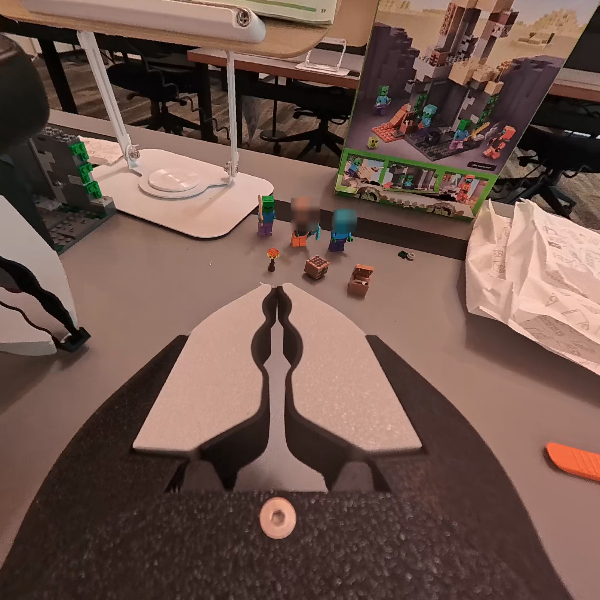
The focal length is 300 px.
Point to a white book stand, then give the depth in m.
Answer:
(183,197), 0.360 m

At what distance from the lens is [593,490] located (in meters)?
0.192

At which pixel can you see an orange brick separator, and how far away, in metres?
(594, 465), 0.197 metres

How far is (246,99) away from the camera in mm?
2009

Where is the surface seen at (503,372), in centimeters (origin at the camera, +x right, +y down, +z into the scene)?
(15.8, 5.8, 24.8)

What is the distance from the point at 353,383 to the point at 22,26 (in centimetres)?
243.7

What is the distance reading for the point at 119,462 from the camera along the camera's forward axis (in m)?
0.058

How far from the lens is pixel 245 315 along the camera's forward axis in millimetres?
104

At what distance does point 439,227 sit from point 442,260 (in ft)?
0.240

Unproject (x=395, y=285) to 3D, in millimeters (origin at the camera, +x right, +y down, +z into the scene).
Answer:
(92, -14, 307)

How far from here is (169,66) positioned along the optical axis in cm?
164.1

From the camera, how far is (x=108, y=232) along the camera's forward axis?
301mm

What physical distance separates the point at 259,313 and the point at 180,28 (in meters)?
0.292

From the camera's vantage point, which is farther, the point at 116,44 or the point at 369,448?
the point at 116,44

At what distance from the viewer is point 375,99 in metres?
0.359

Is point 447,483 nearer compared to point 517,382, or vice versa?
point 447,483

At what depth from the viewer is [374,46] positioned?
13.04 inches

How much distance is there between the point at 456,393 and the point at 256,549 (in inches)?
8.65
